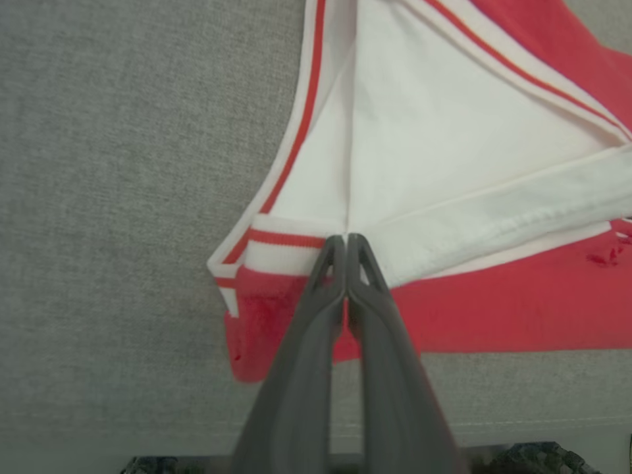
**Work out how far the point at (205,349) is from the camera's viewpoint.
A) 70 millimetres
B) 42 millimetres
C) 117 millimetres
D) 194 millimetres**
C

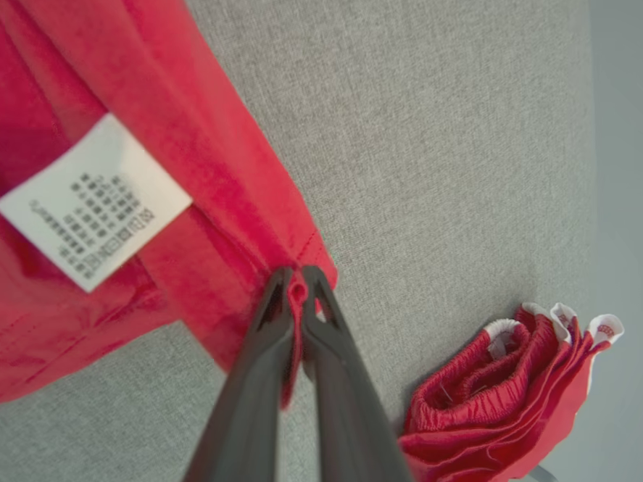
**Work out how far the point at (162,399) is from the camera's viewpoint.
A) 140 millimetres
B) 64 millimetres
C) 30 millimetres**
A

